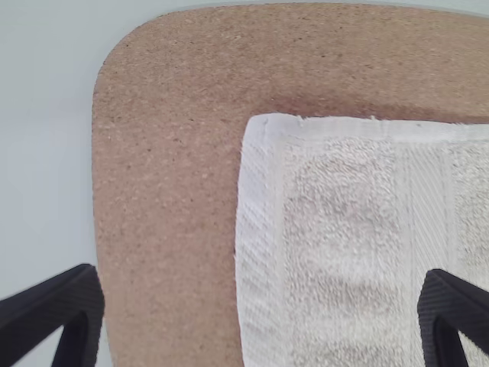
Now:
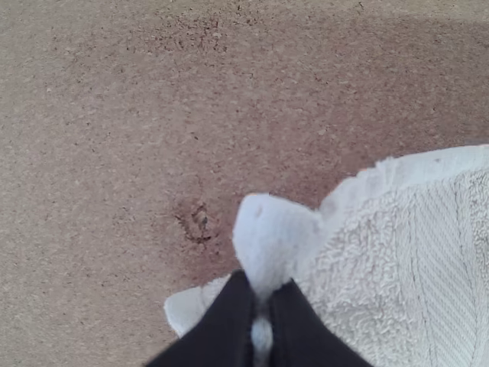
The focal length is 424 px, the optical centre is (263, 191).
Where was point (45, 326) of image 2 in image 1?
out of view
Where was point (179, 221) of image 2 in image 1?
out of view
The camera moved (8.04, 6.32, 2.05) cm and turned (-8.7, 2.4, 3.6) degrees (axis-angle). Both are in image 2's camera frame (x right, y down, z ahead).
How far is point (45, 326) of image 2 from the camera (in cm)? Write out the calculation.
Match in image 1: out of view, so can't triangulate
Depth by eye ~ 14.8 cm
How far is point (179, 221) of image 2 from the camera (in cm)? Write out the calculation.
Match in image 1: out of view, so can't triangulate
Depth by eye ~ 14.8 cm
